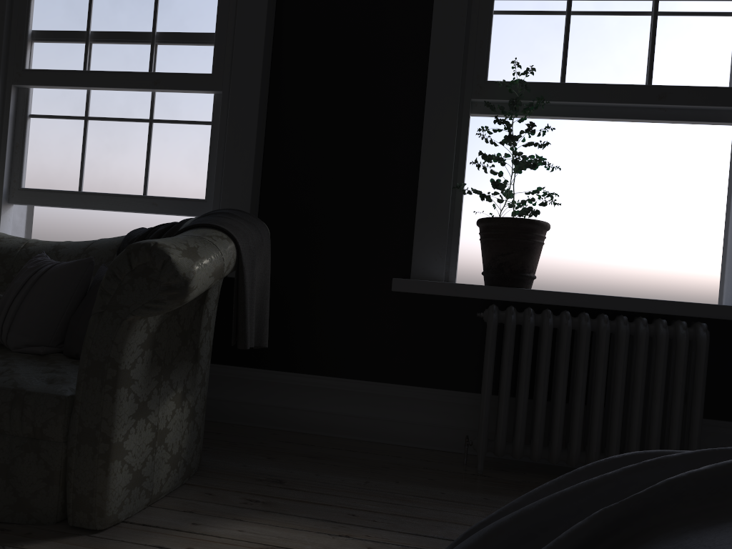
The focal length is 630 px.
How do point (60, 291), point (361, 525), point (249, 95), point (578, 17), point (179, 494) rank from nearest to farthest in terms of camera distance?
point (361, 525), point (179, 494), point (60, 291), point (578, 17), point (249, 95)

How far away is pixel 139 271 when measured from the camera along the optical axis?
200 centimetres

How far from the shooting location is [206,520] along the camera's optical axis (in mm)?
2198

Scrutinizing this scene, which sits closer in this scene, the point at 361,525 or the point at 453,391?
the point at 361,525

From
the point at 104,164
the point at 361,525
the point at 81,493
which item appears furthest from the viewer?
the point at 104,164

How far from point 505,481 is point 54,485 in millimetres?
1917

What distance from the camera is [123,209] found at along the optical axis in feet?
12.4

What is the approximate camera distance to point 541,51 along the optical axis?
3.35 metres

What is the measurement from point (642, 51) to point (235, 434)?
2926mm

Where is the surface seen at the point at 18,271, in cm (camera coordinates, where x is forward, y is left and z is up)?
(318, 174, 8)

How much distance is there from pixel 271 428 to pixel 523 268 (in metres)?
1.67

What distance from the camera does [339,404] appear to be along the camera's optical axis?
357 centimetres

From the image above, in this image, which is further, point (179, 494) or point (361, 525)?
point (179, 494)

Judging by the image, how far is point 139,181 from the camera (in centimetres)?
380

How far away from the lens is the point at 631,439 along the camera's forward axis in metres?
2.96

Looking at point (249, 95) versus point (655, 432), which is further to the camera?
point (249, 95)

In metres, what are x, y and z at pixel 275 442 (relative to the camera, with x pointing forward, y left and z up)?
(3.32, 0.47, -0.81)

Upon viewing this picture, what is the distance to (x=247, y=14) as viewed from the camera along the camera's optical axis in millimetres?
3576

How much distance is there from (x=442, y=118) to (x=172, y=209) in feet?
5.40

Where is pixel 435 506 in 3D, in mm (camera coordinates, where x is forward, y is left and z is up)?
(2541, -279, -879)

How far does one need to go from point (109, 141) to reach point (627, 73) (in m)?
2.96

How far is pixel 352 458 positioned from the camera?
314cm

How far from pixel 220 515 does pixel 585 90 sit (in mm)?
2669
